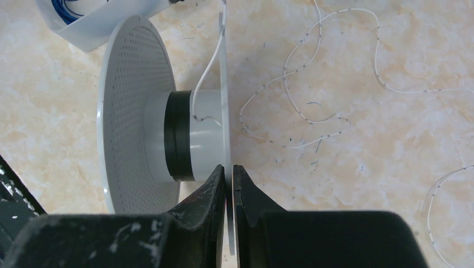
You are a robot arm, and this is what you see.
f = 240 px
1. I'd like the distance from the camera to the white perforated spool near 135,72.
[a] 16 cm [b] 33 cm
[a] 16 cm
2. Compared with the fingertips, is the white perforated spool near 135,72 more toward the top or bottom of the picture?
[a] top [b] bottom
[a] top
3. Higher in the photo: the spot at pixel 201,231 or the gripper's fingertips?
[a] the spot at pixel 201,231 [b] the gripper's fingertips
[b] the gripper's fingertips
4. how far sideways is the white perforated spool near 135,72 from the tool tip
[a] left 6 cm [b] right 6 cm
[a] left 6 cm
